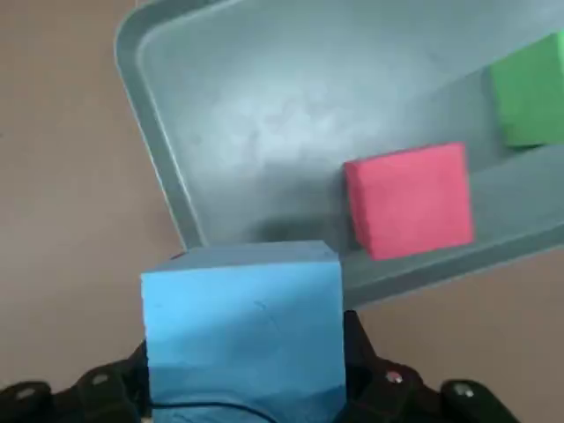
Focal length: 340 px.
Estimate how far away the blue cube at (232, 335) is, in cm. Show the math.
Real span: about 6.0 cm
Edges: (147, 339), (343, 330)
Apparent span = sqrt((343 - 147)^2 + (339 - 330)^2) = 196 px
Depth = focal length * real span / apparent span = 340 * 6.0 / 196 = 10.4 cm
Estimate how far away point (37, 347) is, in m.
0.283
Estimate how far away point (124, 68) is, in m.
0.239
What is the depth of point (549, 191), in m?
0.256
